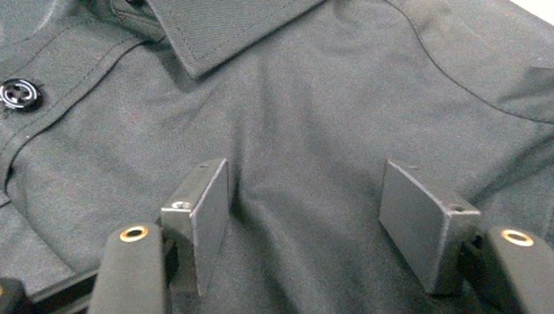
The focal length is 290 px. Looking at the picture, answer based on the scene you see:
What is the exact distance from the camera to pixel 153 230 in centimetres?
6.5

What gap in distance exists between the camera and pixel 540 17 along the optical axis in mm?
152

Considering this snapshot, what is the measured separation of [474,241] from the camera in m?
0.069

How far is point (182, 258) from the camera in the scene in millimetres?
68

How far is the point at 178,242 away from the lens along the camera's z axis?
2.67 inches

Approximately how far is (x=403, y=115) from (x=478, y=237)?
89 millimetres

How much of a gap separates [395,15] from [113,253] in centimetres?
18.0

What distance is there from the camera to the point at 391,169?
0.090 metres

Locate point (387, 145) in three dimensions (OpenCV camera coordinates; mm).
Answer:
(50, -5, 127)

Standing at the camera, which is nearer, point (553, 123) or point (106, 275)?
point (106, 275)

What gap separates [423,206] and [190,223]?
0.200 ft

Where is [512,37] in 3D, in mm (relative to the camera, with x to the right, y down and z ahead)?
(128, -65, 153)

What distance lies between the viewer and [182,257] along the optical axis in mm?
68

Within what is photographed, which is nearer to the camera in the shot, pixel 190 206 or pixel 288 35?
pixel 190 206

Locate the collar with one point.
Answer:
(216,30)

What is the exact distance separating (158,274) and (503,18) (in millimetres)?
204

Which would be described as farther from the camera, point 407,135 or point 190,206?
point 407,135

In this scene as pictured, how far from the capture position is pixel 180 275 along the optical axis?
0.068m
